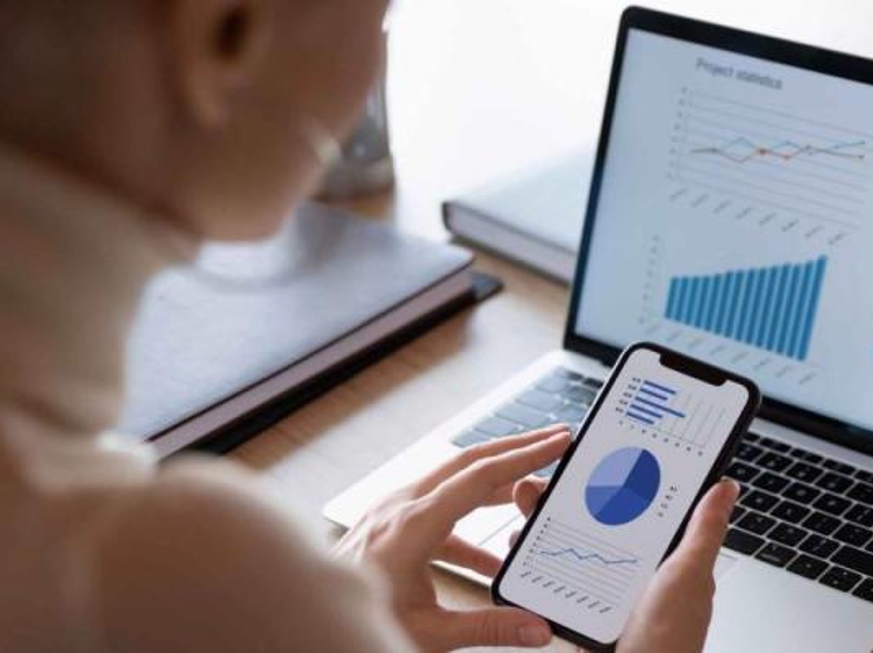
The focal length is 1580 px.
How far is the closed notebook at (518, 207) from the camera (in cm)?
127.4
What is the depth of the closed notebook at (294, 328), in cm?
111.6
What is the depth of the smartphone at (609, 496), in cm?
88.6
